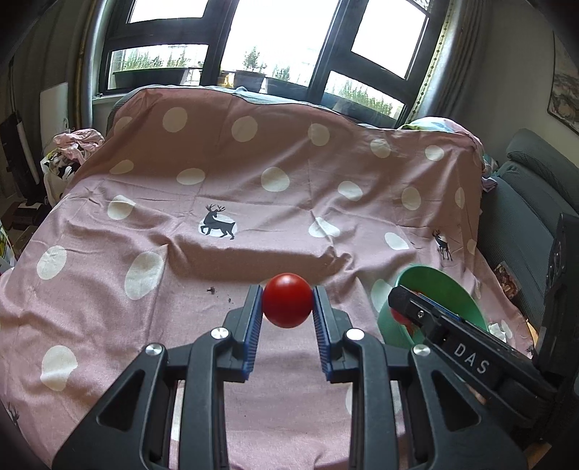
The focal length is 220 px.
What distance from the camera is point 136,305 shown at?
202mm

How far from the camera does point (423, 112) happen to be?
3.082 ft

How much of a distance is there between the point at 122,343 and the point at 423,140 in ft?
2.805

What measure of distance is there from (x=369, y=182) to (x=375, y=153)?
0.319 ft

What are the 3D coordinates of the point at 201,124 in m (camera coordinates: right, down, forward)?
(-0.222, -0.278, 0.469)

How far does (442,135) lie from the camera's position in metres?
0.553

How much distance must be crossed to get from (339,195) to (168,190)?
1.279ft

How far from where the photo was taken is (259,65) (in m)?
0.946

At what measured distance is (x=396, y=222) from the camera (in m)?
0.541

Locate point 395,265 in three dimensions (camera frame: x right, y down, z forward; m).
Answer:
(0.202, 0.055, 0.391)

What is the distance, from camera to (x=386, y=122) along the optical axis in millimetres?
1265

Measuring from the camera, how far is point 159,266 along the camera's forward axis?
241 millimetres

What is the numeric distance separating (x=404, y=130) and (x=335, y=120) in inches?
9.59

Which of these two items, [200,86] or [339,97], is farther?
[339,97]

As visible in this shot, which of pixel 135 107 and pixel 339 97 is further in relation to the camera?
pixel 339 97

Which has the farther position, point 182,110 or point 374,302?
point 182,110

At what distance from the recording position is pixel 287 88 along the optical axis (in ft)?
3.413
